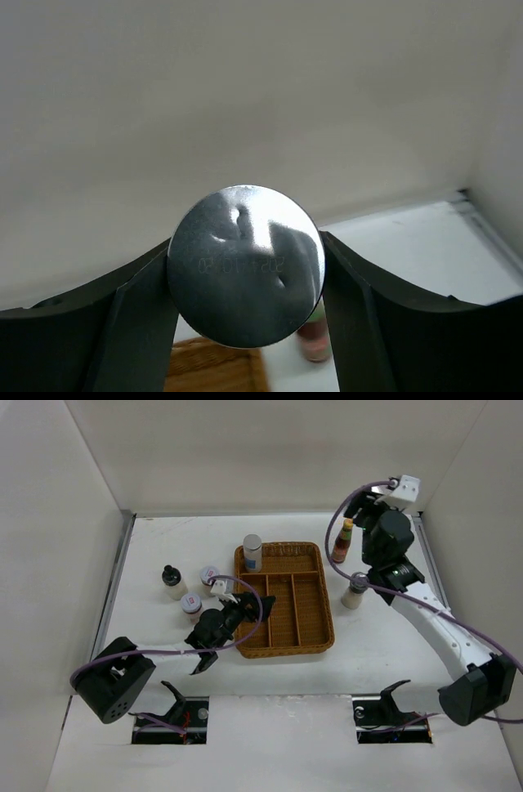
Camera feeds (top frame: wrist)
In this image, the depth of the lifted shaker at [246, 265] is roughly 4.4 inches.
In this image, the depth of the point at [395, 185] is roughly 25.2 inches.
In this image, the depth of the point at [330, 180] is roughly 23.8 inches.
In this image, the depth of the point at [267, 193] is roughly 4.7 inches.
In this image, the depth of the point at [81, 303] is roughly 2.8 inches.
